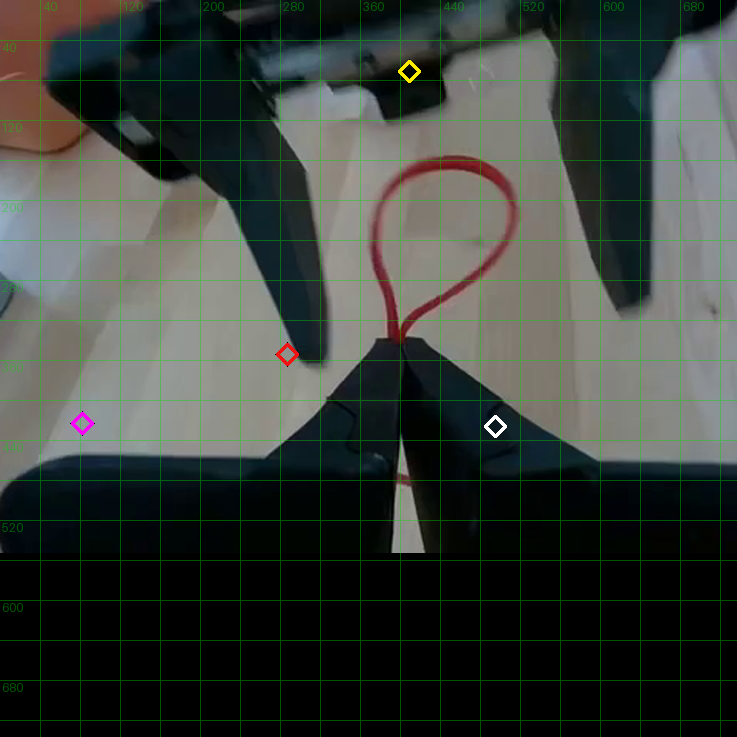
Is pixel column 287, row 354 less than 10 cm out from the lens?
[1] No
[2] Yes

1

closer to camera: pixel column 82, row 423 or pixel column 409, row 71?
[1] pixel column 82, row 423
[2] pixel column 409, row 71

2

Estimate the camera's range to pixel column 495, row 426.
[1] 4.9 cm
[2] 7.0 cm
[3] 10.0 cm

2

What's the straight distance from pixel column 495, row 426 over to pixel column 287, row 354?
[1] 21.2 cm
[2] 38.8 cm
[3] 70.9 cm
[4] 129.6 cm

1

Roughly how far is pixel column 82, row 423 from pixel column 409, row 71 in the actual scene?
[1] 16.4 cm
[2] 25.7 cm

2

